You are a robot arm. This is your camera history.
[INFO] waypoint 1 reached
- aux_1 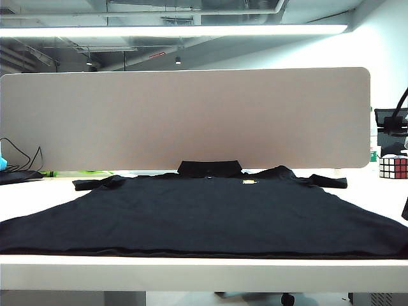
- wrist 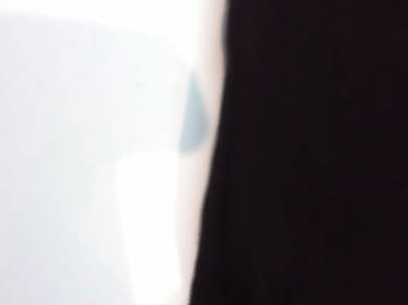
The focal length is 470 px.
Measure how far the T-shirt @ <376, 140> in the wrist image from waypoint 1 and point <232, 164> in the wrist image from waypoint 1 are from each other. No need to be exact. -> around 46 millimeters
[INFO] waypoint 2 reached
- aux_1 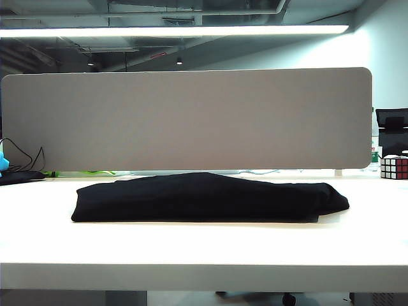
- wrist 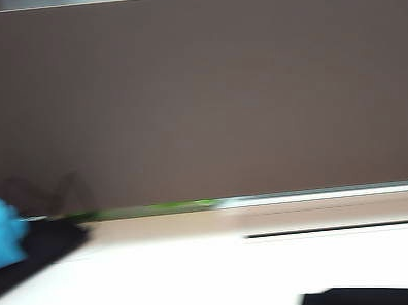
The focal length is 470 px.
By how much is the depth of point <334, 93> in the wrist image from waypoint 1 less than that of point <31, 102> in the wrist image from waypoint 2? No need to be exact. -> 638 millimeters
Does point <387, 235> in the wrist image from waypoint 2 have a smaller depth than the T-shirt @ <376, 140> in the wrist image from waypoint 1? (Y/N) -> N
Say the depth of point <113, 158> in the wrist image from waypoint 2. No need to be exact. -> around 777 millimeters
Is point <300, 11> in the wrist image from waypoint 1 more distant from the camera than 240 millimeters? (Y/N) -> N
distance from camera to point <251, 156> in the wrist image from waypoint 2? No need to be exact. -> around 760 millimeters
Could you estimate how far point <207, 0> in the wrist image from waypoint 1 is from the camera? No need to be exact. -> around 105 millimeters
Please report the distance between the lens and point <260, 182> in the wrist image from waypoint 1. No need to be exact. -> around 112 millimeters
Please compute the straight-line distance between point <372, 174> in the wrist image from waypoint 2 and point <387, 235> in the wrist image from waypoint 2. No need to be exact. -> around 172 millimeters
